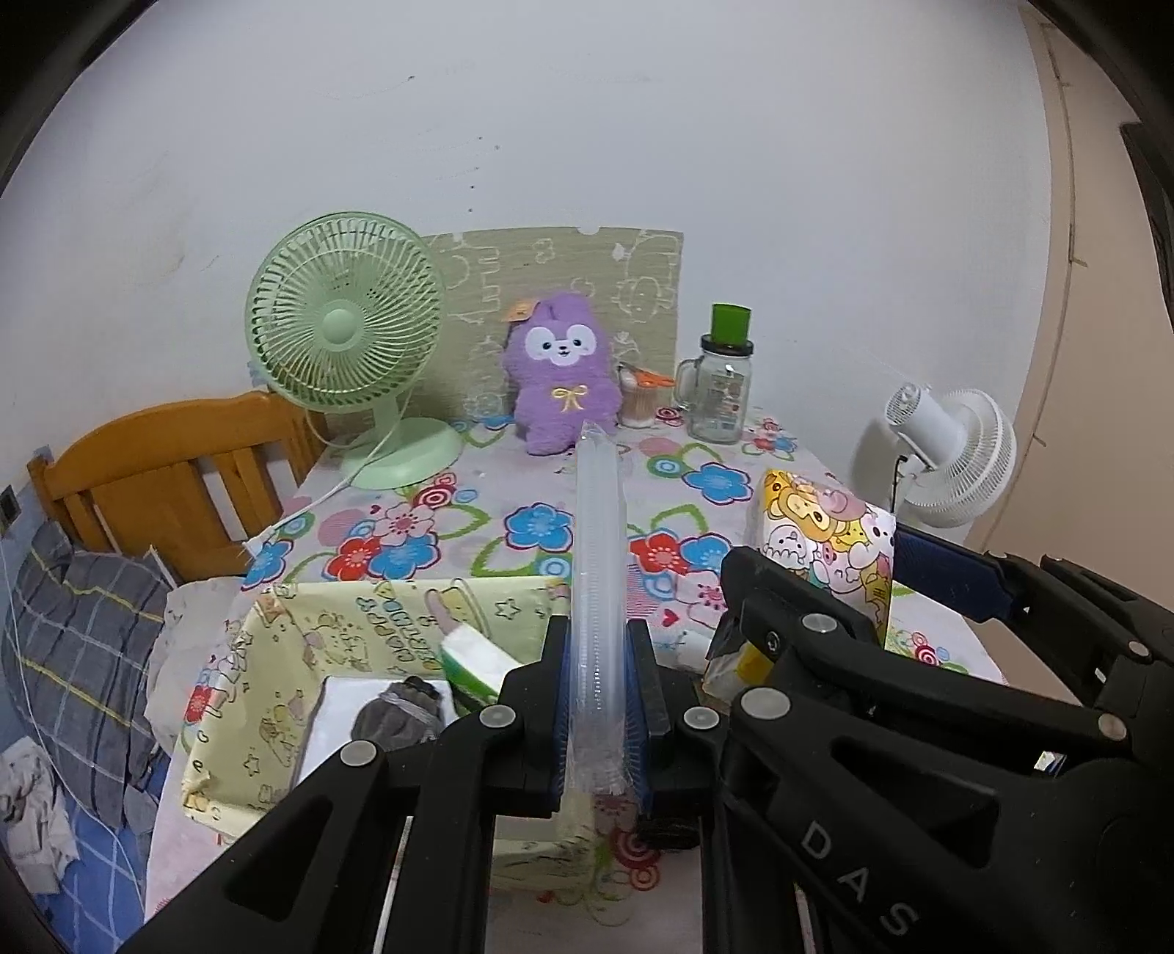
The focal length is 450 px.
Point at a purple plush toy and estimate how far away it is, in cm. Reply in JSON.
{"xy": [556, 359], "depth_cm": 54.4}
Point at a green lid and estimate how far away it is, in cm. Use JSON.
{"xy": [731, 319], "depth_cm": 51.8}
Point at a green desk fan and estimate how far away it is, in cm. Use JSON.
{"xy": [344, 306], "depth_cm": 34.6}
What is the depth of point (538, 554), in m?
0.416
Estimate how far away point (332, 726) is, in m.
0.248
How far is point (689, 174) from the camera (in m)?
0.508
